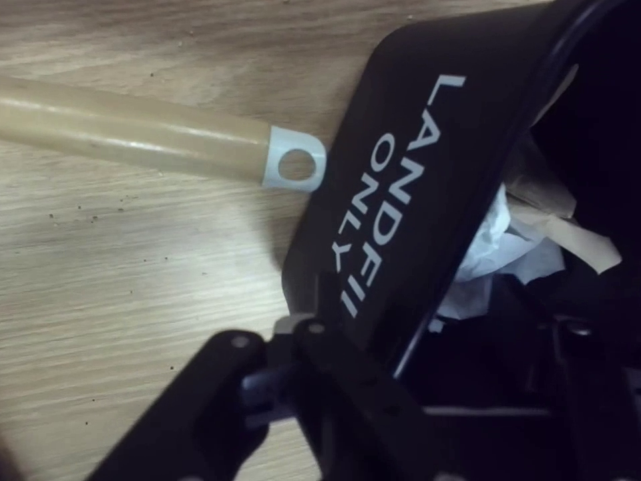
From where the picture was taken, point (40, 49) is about 0.226 m away.
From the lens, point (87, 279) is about 0.273 m away.
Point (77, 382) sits 0.296 m from the camera.
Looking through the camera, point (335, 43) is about 0.255 m away.
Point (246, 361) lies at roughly 0.109 m from the camera.
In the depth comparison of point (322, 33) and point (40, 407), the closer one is point (322, 33).
